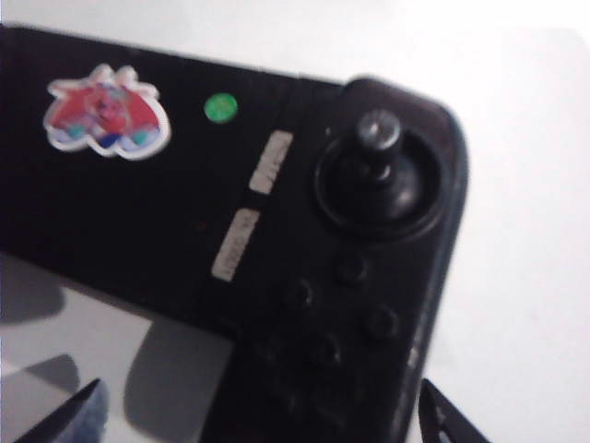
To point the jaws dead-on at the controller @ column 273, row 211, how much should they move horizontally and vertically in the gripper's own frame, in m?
0.001 meters right / 0.028 meters up
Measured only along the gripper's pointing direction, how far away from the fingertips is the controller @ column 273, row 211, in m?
0.029 meters
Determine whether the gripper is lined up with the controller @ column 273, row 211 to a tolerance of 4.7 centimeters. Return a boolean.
True
